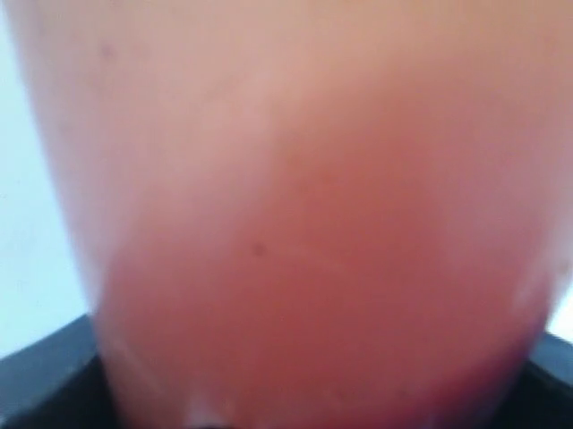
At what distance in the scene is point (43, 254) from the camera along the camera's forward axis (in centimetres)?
38.9

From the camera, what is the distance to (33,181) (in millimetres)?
383

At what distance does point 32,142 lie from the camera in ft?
1.254

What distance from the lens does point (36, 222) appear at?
1.261ft

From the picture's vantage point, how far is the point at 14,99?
1.221 feet

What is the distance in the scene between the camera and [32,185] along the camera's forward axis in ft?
1.255

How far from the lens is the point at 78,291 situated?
40.9 cm
